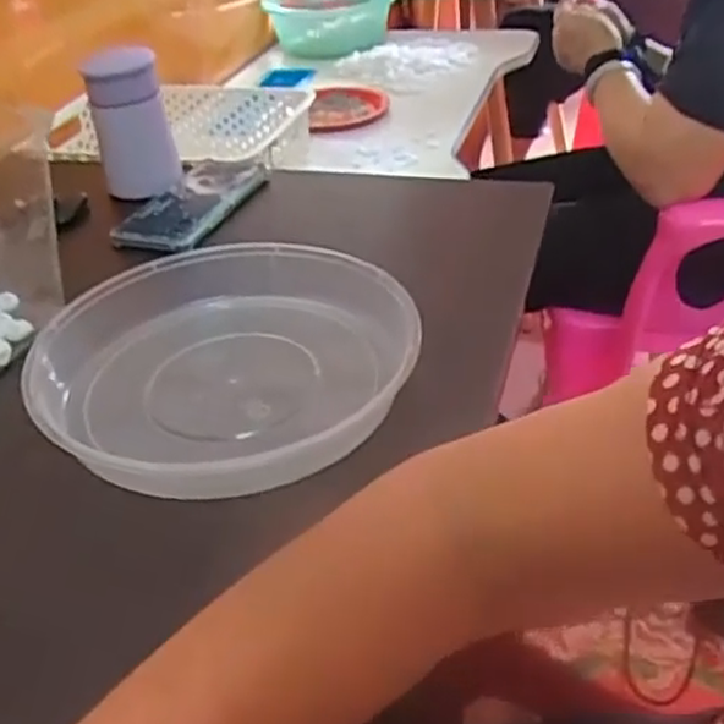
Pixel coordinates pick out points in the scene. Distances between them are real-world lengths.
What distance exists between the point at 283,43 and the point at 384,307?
1.212m

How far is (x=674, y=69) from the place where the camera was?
0.926 meters

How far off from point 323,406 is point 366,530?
21.8 cm

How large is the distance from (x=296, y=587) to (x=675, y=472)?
137 mm

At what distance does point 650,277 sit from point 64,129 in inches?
31.09

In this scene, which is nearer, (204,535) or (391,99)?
(204,535)

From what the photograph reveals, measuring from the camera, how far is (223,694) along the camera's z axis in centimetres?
27.9

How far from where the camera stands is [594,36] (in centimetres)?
111.7

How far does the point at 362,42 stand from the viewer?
1.571 meters

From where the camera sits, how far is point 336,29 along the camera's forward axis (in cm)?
154.8

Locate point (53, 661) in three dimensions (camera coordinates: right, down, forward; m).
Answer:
(-0.140, 0.135, 0.393)

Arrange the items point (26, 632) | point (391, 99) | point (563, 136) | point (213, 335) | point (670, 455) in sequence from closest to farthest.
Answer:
point (670, 455), point (26, 632), point (213, 335), point (391, 99), point (563, 136)

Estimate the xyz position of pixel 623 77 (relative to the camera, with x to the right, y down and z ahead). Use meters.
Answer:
(0.334, -0.364, 1.086)

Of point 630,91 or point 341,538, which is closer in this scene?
point 341,538

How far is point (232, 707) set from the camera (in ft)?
0.911

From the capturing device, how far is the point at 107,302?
574 millimetres

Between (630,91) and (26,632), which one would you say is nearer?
(26,632)

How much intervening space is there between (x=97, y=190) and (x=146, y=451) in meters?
0.402

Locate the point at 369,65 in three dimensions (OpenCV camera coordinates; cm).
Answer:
(1.4, -50.8, 144.4)

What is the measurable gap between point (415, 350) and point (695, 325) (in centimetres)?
71.9

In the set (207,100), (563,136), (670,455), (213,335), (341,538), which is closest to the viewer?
(670,455)

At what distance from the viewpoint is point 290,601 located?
308 mm

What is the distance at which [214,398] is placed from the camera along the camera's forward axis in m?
0.531
